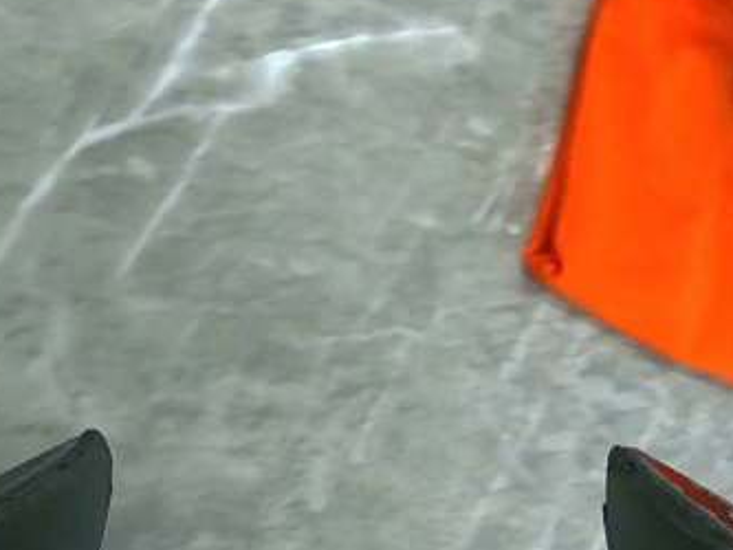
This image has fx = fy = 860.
The z-distance from the camera to the spot at pixel (335, 137) is 290 mm.
The estimated depth of the spot at pixel (245, 31) from the camera is 268 mm.
Between the spot at pixel (159, 342) and the spot at pixel (720, 62), the one closer to the camera is the spot at pixel (159, 342).
